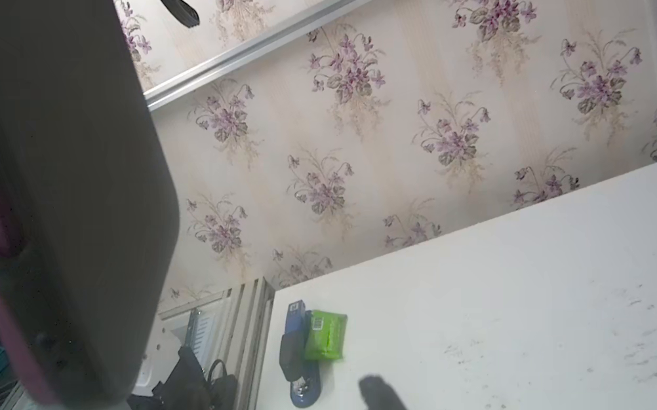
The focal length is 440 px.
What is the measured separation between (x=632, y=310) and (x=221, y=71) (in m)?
0.578

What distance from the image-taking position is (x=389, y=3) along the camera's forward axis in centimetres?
64.8

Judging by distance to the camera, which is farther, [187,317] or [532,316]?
[187,317]

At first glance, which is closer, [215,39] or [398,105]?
[215,39]

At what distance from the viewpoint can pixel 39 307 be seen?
2.77 inches

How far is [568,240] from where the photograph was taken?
646 mm

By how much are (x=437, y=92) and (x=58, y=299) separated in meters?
0.703

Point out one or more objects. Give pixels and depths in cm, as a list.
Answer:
- blue stapler (296,370): 59.0 cm
- green pack (326,335): 65.5 cm

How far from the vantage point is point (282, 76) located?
2.283 ft

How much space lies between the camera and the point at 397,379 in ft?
1.883

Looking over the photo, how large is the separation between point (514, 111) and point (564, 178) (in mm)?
142

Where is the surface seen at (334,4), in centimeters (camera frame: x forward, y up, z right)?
(61.0, 26.8, 0.7)

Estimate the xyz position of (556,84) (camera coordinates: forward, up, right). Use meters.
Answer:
(0.710, 0.176, 0.345)

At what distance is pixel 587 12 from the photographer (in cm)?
66.0

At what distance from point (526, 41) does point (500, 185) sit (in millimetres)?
224

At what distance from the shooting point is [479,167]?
77.3 cm

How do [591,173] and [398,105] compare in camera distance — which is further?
[591,173]

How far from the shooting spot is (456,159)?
0.767 metres
